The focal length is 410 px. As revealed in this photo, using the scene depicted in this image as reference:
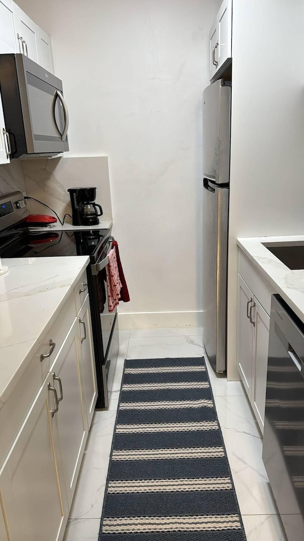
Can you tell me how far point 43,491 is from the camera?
1190 mm

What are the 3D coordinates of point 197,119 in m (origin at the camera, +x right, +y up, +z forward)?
(0.32, 1.05, 2.87)

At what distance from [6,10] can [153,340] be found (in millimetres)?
2203

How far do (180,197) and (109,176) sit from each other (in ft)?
1.75

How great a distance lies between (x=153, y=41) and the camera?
2.74 m

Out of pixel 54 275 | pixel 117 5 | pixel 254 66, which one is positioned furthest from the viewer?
pixel 117 5

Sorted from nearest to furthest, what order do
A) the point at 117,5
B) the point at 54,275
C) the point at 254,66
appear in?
the point at 54,275 < the point at 254,66 < the point at 117,5

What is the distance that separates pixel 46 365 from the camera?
50.0 inches

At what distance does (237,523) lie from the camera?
1.58 m

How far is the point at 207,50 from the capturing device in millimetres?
2738

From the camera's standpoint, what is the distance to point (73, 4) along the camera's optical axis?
105 inches

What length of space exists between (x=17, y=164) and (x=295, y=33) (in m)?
1.86

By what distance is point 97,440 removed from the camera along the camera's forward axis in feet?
6.83

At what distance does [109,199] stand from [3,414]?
7.36 feet

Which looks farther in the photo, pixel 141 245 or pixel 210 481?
pixel 141 245

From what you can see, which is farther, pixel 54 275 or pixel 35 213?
pixel 35 213

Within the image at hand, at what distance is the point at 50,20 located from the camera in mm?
2697

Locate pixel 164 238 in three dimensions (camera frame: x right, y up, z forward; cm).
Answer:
(9, 24, 311)

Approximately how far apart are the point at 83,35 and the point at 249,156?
147 cm

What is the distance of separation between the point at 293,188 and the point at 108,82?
1.49 metres

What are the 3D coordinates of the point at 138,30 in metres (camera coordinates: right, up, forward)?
(-0.09, 1.58, 2.73)

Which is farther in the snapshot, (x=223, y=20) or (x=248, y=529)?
(x=223, y=20)

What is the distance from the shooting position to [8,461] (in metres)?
0.92
